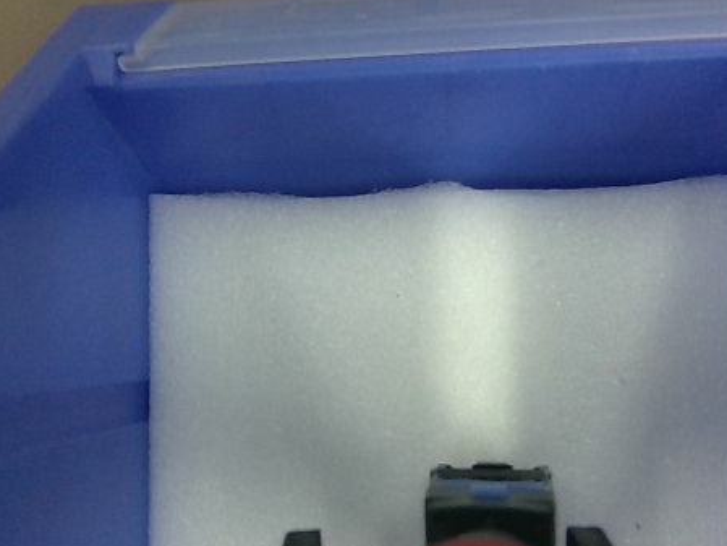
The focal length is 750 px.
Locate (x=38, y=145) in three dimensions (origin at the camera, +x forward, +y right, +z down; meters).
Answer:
(0.164, -0.070, -0.027)

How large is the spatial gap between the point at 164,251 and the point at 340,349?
58 mm

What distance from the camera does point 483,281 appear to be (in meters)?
0.205

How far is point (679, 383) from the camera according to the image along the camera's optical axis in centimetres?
19.7

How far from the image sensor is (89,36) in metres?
0.192

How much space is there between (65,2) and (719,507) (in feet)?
0.845

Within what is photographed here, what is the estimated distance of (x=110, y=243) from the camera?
0.642 ft

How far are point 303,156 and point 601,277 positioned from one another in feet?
0.285

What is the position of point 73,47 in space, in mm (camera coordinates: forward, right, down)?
(187, -70, -55)

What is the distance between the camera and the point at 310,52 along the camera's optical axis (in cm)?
18.0

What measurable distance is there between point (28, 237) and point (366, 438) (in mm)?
99

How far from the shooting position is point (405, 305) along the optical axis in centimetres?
20.7

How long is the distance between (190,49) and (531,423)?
129 mm

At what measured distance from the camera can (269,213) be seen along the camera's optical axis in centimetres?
21.4

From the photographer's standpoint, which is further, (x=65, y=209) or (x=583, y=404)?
(x=583, y=404)

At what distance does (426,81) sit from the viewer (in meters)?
0.180

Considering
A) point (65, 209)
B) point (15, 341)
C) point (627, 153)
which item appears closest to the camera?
point (15, 341)

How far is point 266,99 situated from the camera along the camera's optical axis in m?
0.187

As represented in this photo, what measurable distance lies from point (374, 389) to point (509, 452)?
0.040 m

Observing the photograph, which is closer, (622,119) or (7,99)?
(7,99)

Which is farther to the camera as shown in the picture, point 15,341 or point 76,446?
point 76,446

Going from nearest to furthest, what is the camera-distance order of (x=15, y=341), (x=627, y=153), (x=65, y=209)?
(x=15, y=341), (x=65, y=209), (x=627, y=153)

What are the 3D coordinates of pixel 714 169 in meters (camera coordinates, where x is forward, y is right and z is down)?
(0.202, 0.095, -0.028)
